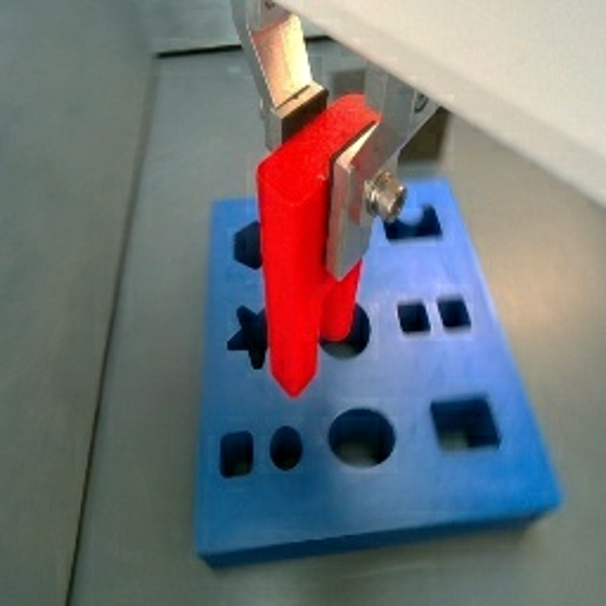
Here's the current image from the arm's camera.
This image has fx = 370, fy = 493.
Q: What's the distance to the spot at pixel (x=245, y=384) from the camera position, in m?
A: Around 0.266m.
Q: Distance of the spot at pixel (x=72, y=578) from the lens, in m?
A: It's 0.258m away.
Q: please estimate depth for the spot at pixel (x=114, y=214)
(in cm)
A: It's about 39.3cm away.
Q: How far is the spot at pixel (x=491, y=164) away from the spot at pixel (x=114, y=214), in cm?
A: It comes to 42.9cm.
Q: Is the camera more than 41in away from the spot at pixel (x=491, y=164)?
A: no
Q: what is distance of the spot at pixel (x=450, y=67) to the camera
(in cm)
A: Somewhere near 6.7cm.
